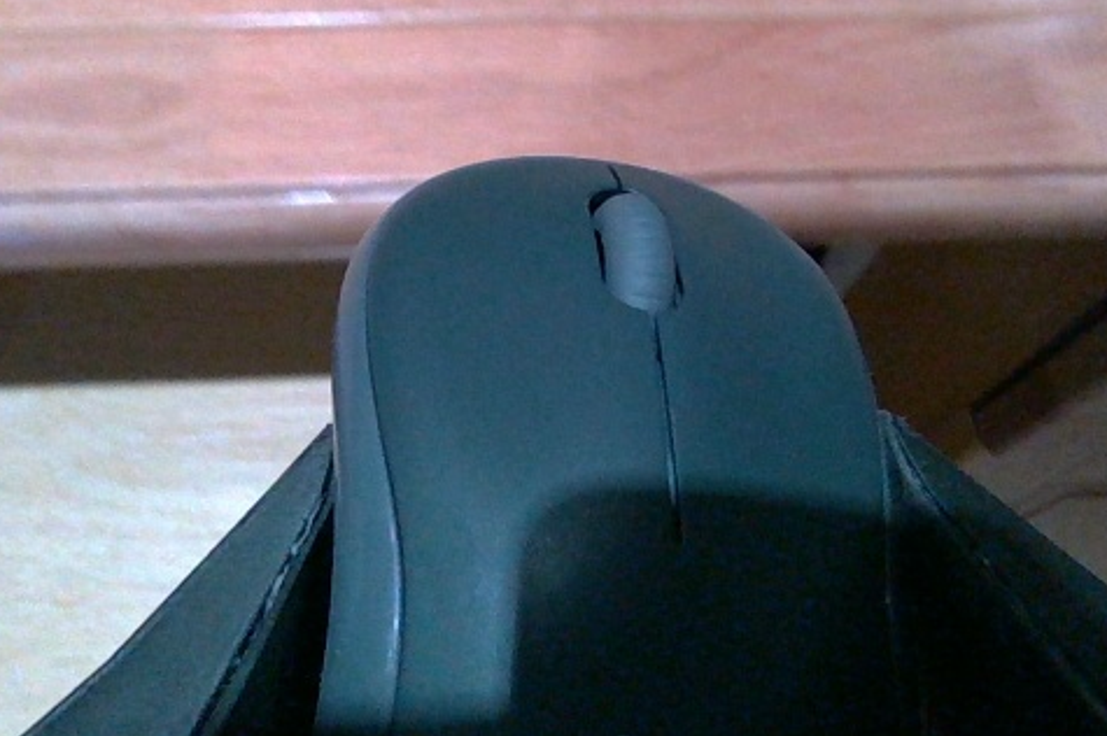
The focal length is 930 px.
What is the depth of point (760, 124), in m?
0.189
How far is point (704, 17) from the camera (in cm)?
20.4
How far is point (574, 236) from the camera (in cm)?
9.4
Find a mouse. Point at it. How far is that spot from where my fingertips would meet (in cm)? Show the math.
Where the fingertips would meet: pixel (600, 459), depth ≈ 10.0 cm
Mouse: pixel (611, 583), depth ≈ 7.1 cm
Forward = object depth − fingertip depth = 7.1 − 10.0 = -2.9 cm
Right of the fingertips ≈ -0.1 cm
Down from the fingertips ≈ 0.3 cm
Straight-line distance = √(forward² + right² + down²) = √((-2.9)² + (-0.1)² + 0.3²) = 2.9 cm
